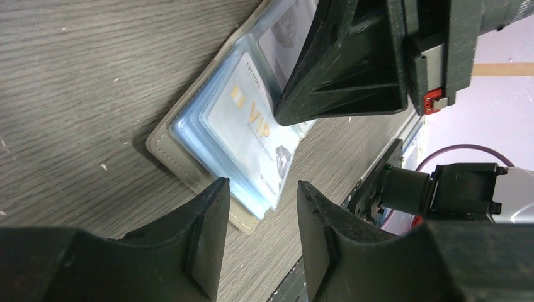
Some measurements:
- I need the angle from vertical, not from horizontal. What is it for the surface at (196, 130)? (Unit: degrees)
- 75°
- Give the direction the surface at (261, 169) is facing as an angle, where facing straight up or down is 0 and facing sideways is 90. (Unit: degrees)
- 8°
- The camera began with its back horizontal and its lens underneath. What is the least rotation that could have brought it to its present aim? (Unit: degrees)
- 51°
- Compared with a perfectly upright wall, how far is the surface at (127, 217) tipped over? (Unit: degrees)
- 90°
